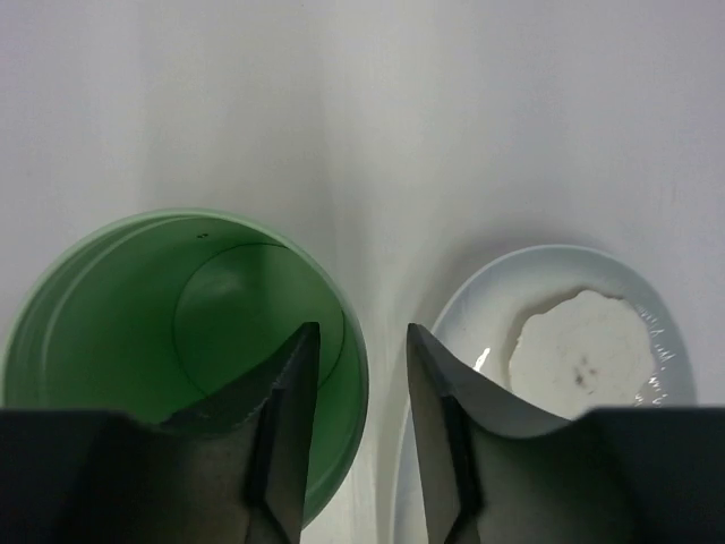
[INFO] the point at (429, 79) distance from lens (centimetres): 29
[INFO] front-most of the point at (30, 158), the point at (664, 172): point at (30, 158)
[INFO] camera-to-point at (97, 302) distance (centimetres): 15
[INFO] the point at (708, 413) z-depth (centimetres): 3
